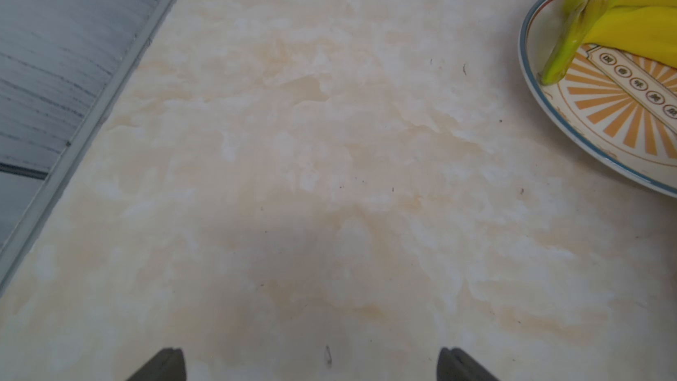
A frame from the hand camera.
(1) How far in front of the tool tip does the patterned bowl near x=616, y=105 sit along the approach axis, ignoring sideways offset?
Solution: around 15.0cm
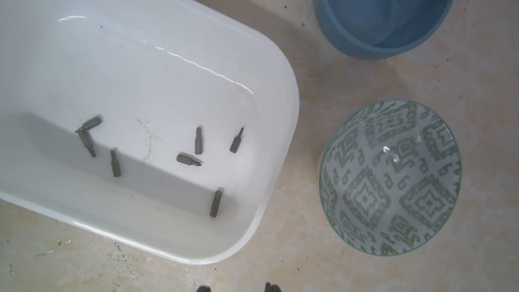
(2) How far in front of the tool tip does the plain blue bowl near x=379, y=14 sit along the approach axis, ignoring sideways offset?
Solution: around 18.7cm
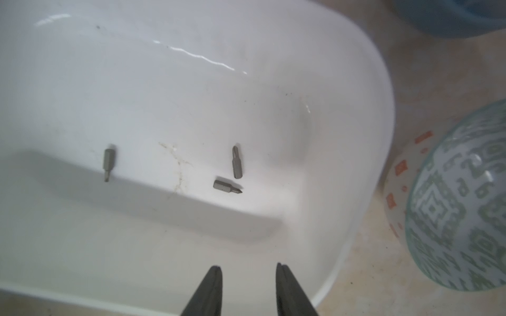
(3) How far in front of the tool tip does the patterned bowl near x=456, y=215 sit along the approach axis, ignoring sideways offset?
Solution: around 6.1cm
